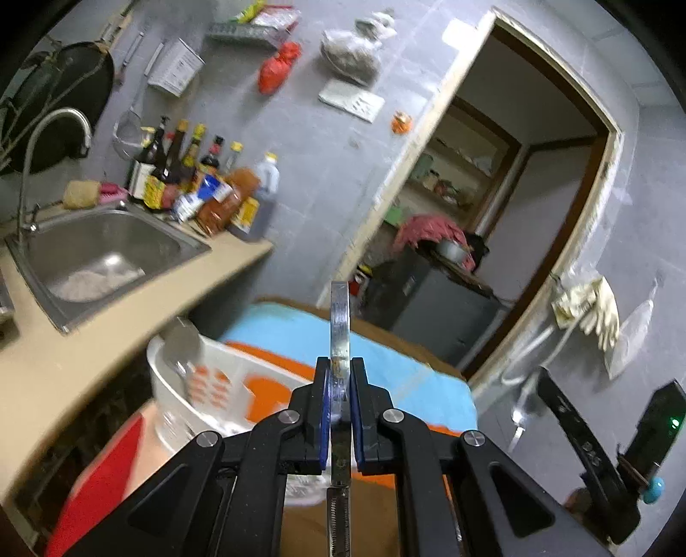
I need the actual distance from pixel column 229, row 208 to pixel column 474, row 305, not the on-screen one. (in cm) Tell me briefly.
116.5 cm or so.

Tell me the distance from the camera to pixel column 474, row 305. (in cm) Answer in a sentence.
Pixel column 474, row 305 sits about 121.0 cm away.

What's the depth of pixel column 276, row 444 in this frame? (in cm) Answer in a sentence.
That's 6.6 cm.

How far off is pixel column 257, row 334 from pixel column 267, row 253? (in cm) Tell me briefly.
Around 40.6 cm.

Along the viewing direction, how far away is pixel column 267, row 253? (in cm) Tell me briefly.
About 75.0 cm.

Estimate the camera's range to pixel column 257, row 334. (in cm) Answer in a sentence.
The depth is 40.2 cm.

